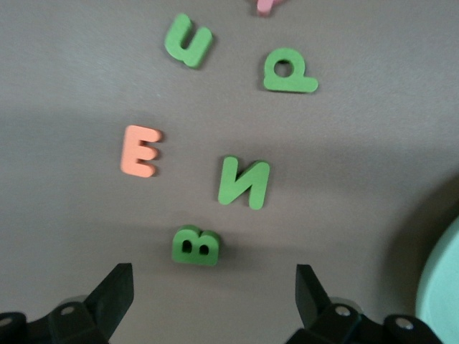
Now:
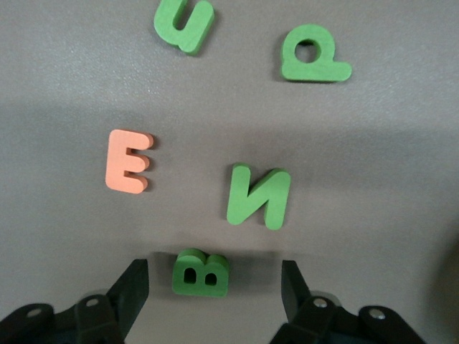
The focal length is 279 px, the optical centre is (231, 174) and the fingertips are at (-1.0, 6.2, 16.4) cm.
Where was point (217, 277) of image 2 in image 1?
[209, 248]
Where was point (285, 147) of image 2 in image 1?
[266, 143]
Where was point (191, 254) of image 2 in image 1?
[188, 228]
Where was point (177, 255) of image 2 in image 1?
[177, 229]
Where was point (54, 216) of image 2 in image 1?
[76, 195]
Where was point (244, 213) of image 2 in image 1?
[232, 196]
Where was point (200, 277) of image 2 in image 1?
[195, 248]
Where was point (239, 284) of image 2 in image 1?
[227, 256]
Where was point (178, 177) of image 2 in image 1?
[179, 165]
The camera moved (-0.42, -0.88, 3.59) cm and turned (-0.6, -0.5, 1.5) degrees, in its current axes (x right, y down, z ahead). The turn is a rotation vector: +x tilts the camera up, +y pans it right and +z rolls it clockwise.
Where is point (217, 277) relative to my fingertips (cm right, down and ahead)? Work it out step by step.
Match in image 1: (209, 248)
Lens distortion: small
Without the rotation = (209, 248) rotated by (0.6, 0.5, -1.5) degrees = (213, 245)
Disparity in y = 245 - 277 = -32 px
Pixels from centre = 245 - 174 = 71 px
Depth = (focal length * move down - pixels from centre * move ahead) / disparity = (279 * (-0.88) - 71 * 3.59) / (-32) = (-245.52 - 254.89) / (-32) = -500.41 / (-32) = 15.6 cm
Right of the camera = (x - centre x) * depth / focal length = (217 - 231) * 15.6 / 279 = -0.8 cm
Down from the camera = (y - centre y) * depth / focal length = (277 - 174) * 15.6 / 279 = 5.8 cm
From the fingertips = (right, down, depth) - fingertips = (-0.8, 5.8, 15.6) - (-1.0, 6.2, 16.4) = (0.2, -0.4, -0.8) cm
Would closing now pinch that exact spot? yes
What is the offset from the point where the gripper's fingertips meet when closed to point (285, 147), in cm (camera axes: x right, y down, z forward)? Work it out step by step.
Match in image 1: (266, 143)
Lens distortion: small
Without the rotation = (266, 143) rotated by (0.6, 0.5, -1.5) degrees = (268, 139)
Disparity in x = 268 - 285 = -17 px
Pixels from centre = 268 - 231 = 37 px
Depth = (focal length * move right - pixels from centre * move ahead) / disparity = (279 * (-0.42) - 37 * 3.59) / (-17) = (-117.18 - 132.83) / (-17) = -250.01 / (-17) = 14.7 cm
Right of the camera = (x - centre x) * depth / focal length = (285 - 231) * 14.7 / 279 = 2.8 cm
Down from the camera = (y - centre y) * depth / focal length = (147 - 174) * 14.7 / 279 = -1.4 cm
From the fingertips = (right, down, depth) - fingertips = (2.8, -1.4, 14.7) - (-1.0, 6.2, 16.4) = (3.8, -7.6, -1.7) cm
Would closing now pinch that exact spot? no
